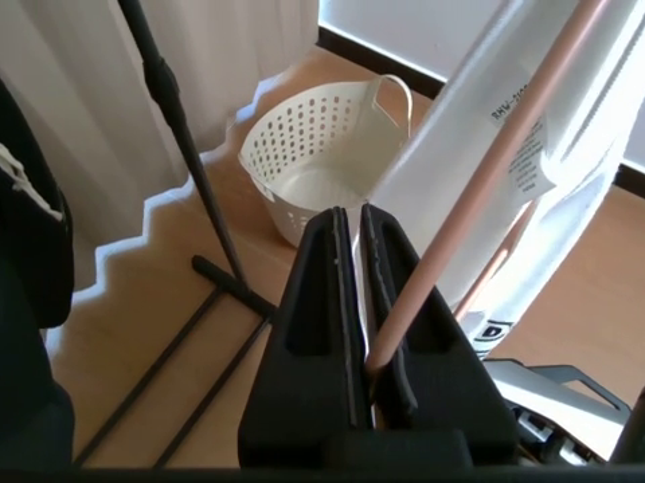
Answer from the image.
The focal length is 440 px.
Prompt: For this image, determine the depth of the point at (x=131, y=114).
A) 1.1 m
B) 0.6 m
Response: A

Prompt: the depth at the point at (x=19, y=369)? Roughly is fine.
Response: 0.4 m

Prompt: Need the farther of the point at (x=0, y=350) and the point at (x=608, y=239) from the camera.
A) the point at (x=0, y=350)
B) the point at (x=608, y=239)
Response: B

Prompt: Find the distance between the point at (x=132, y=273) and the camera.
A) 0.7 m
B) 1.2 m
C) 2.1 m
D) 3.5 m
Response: B

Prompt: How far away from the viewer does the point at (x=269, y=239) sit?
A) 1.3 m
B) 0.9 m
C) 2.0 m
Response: A

